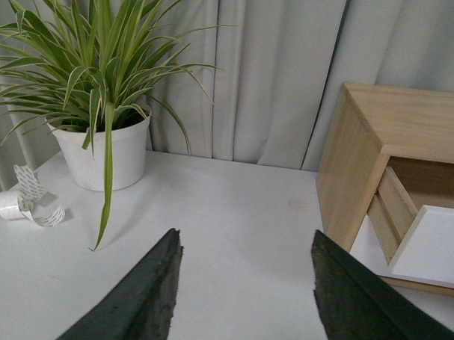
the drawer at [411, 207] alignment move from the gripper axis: Right 17.2 centimeters, down 8.8 centimeters.
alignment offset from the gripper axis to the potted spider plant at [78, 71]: Left 18.0 centimeters, up 0.3 centimeters.
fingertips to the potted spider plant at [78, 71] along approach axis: 31.5 centimeters.
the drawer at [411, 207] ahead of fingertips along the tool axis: 14.6 centimeters.
